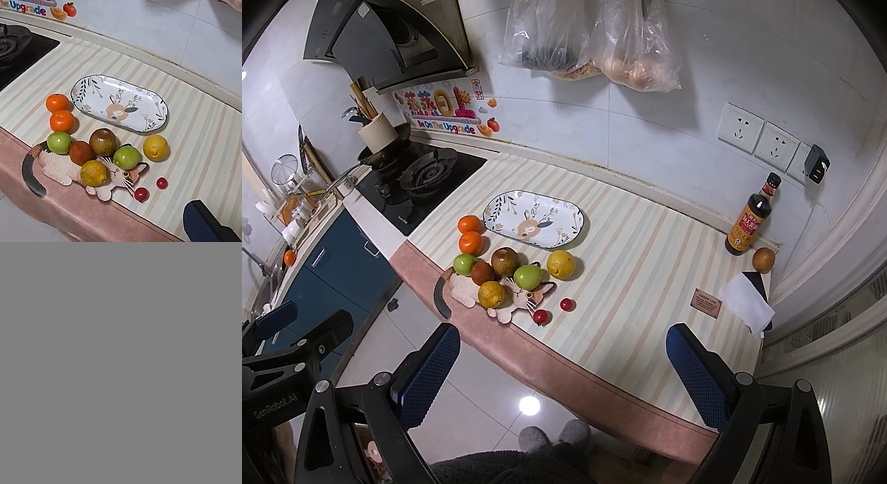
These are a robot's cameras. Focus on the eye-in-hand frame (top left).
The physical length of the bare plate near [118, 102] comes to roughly 28.4 cm.
